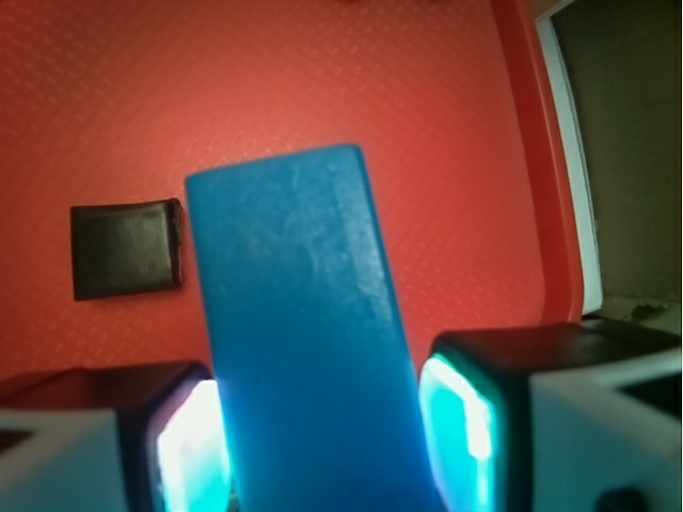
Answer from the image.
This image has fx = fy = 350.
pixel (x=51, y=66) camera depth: 6.4 in
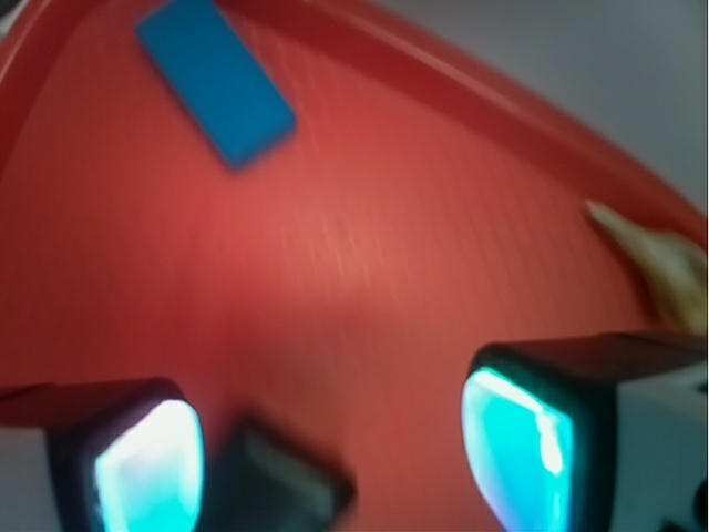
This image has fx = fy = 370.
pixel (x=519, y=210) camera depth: 6.1 in
